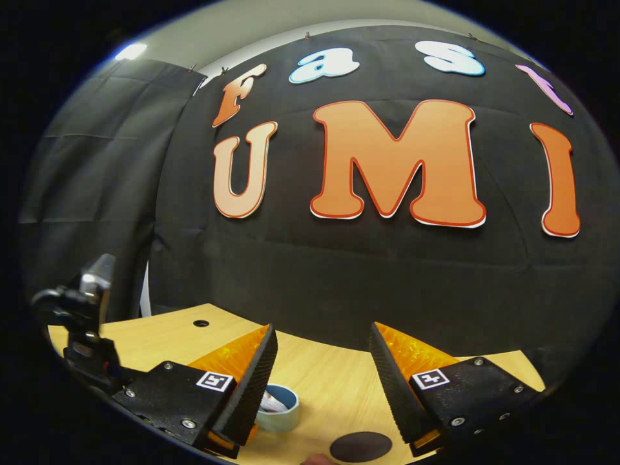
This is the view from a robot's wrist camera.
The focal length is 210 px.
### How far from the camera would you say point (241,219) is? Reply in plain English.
22.3 in.

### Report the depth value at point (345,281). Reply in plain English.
Looks like 17.0 in.

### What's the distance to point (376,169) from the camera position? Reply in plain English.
Roughly 14.7 in from the viewpoint.

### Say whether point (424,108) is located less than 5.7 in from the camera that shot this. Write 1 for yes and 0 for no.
0

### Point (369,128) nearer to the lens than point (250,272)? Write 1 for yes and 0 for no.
1

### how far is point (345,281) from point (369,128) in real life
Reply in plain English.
Estimated: 14.7 in.

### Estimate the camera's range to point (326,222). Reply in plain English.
Approximately 17.4 in.

